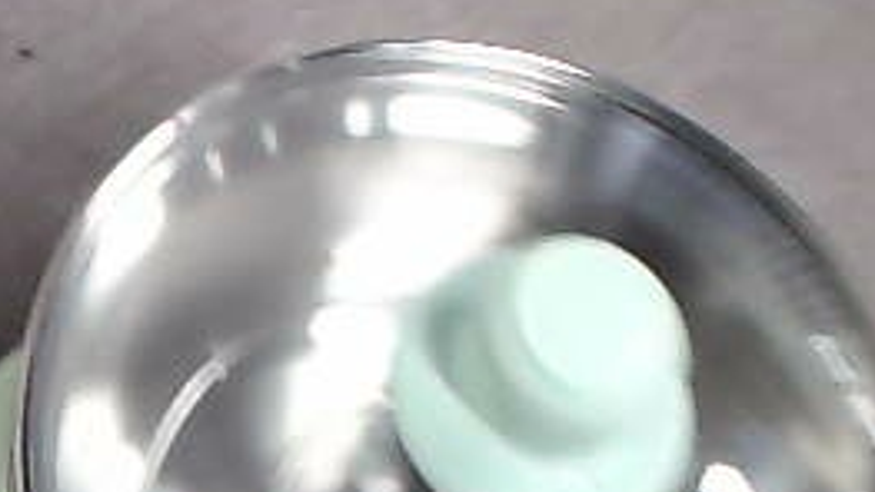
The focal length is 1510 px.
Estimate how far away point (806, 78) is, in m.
0.518
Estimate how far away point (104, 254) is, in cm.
25.5
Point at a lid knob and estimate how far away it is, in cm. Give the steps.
Position in the image: (540, 383)
Edges: (394, 395), (690, 395)
Span in pixels = 690 − 394 = 296 px
True span ≈ 4.6 cm
Depth = focal length × true span ÷ span in pixels = 1510 × 4.6 ÷ 296 = 23.5 cm
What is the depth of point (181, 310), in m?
0.275
